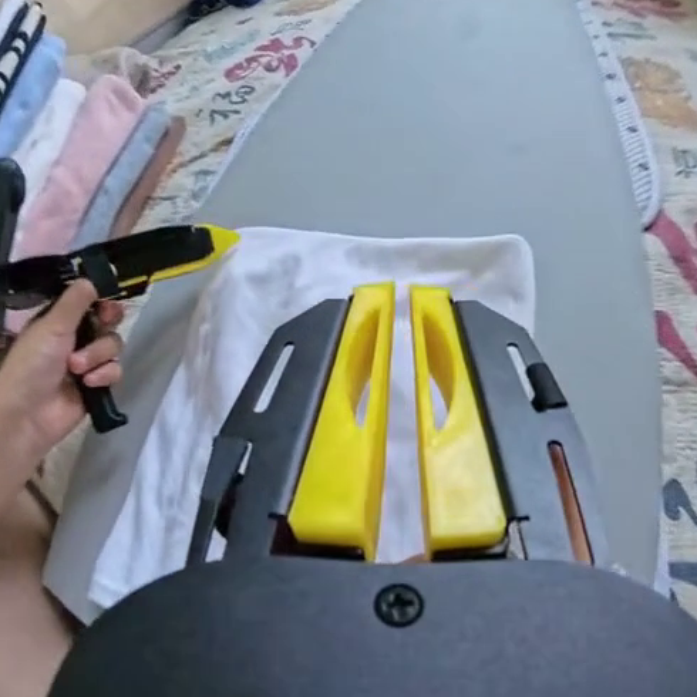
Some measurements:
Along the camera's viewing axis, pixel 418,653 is 1.7 inches out.
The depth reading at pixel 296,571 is 2.1 inches.
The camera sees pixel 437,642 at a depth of 1.8 inches.
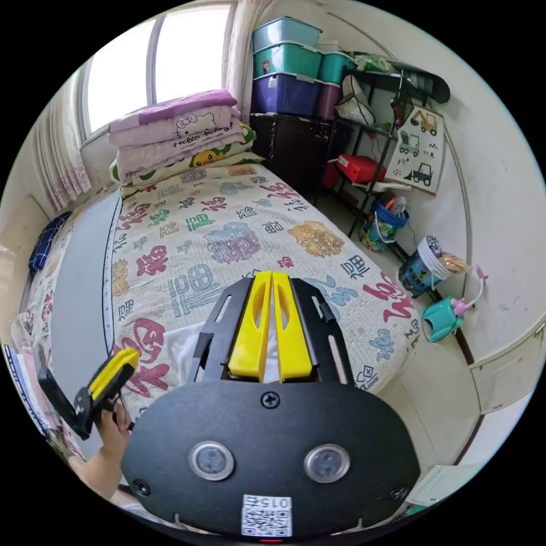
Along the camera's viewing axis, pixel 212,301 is 23.3 inches out.
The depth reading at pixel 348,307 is 23.1 inches.
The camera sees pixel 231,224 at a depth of 32.5 inches.
